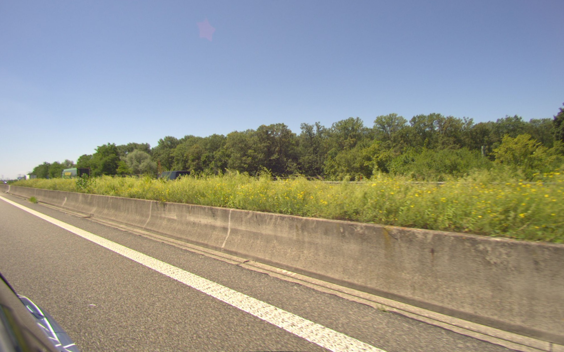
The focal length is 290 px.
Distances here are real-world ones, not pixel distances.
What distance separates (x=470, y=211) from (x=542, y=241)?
2.48ft

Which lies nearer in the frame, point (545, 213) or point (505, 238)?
point (505, 238)

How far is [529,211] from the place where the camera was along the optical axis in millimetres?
3271

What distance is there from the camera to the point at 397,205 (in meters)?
4.00

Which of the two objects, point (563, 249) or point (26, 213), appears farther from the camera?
point (26, 213)

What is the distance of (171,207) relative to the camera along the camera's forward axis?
7.62 meters

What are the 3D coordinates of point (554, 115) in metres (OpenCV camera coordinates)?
(45.51, -9.47, 48.18)

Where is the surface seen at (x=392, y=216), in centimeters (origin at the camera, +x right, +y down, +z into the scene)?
(157, 55, 401)

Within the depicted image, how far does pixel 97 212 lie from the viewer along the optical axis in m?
11.4

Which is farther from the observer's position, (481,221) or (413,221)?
(413,221)

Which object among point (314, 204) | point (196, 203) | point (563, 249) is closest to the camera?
point (563, 249)

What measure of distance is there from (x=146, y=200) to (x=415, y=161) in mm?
26203

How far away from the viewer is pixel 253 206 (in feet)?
20.3

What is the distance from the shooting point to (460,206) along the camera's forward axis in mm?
3646

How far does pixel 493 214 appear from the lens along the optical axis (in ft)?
11.0

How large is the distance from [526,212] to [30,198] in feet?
85.8

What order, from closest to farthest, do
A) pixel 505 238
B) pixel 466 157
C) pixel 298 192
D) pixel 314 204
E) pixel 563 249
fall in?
pixel 563 249 → pixel 505 238 → pixel 314 204 → pixel 298 192 → pixel 466 157

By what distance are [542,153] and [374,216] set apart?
27712mm

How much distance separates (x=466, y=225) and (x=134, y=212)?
8.86 metres

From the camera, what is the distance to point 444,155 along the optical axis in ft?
91.0

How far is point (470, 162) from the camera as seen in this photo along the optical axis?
75.3 feet

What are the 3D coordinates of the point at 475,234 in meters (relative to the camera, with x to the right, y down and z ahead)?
(2.20, 0.65, 3.27)

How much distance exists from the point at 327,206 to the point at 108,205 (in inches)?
363
